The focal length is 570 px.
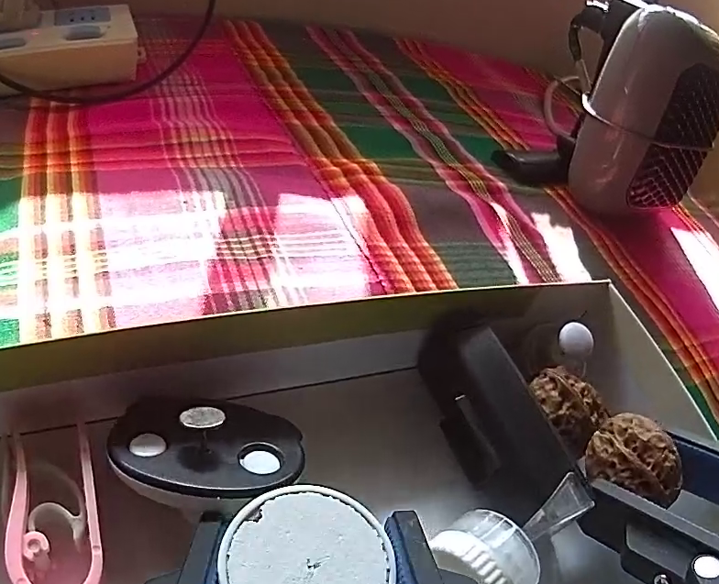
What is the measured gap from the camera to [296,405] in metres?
0.157

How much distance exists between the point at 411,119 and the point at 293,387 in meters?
0.223

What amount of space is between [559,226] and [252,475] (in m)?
0.230

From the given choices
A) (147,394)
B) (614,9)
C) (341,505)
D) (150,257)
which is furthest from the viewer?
(614,9)

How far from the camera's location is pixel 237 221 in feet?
0.695

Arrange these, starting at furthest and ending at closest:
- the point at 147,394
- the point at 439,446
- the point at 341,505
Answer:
the point at 439,446
the point at 147,394
the point at 341,505

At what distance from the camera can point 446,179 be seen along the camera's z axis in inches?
11.14

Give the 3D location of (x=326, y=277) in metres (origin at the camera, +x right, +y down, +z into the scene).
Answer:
(-0.012, -0.005, 0.203)

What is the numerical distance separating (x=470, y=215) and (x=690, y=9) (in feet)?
1.705

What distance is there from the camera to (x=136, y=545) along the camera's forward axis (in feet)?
0.379

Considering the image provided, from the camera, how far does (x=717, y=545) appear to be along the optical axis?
0.108 m

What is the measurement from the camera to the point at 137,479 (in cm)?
10.7

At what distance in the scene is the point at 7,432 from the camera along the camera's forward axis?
119 mm

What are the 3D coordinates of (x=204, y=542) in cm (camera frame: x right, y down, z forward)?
(-2.9, 4.7, 9.7)

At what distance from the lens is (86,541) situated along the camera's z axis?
0.100 metres

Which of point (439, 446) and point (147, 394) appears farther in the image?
point (439, 446)

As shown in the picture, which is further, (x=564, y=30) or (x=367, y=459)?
(x=564, y=30)

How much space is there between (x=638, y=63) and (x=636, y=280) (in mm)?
115

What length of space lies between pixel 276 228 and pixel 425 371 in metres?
0.084

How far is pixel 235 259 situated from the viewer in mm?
196

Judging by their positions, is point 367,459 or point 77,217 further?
point 77,217

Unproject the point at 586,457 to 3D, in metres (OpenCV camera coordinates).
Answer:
(0.069, 0.047, 0.155)

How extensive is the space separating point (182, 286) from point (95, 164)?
0.270ft
